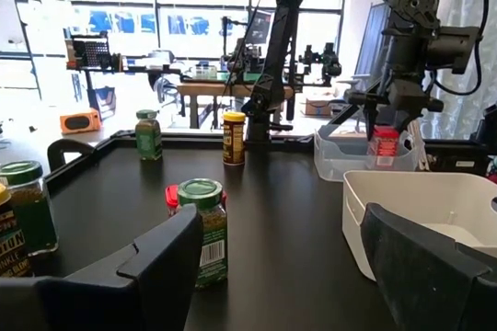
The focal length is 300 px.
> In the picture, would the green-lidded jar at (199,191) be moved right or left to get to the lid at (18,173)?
left
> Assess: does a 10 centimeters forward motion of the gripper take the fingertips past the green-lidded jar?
no
